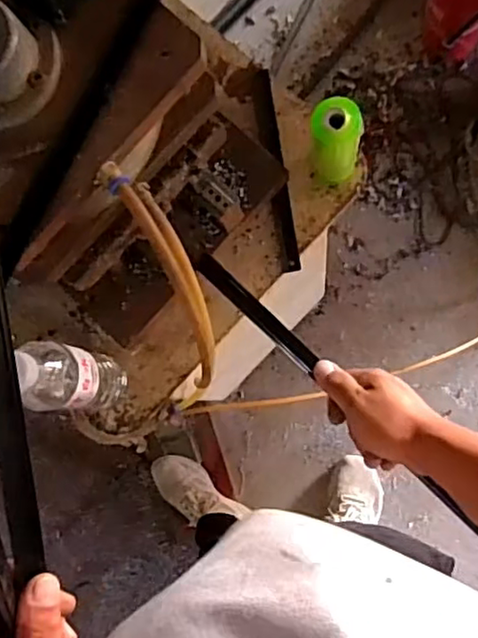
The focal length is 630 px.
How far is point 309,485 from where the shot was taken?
1.506 m

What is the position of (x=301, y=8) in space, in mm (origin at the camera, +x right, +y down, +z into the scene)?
(153, -768, 1640)

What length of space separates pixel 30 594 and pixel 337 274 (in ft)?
4.108

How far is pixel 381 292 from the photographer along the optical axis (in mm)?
1517

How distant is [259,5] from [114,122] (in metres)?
1.396

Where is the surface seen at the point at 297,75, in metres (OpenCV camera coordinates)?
(0.143, -0.602, 1.633)

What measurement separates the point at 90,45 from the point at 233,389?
1120mm

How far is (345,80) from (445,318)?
0.630 m

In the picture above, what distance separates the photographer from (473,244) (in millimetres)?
1507

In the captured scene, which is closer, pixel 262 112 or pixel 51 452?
pixel 262 112

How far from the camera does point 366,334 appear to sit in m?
1.513

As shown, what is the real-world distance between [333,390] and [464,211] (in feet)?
3.479

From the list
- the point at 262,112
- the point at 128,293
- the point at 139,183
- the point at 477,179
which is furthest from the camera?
the point at 477,179

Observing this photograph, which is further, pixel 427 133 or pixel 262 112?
pixel 427 133

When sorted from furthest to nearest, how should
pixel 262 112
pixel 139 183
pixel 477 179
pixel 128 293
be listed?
pixel 477 179 > pixel 262 112 > pixel 128 293 > pixel 139 183

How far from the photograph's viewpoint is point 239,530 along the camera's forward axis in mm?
512

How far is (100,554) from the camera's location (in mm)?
1520

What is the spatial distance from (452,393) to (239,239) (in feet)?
3.077

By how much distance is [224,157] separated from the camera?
2.216 feet

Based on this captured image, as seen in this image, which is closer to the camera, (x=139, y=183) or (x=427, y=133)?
(x=139, y=183)

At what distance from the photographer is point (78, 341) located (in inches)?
28.94

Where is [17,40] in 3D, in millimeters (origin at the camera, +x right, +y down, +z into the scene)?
(-150, -187, 432)

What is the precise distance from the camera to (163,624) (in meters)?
0.385
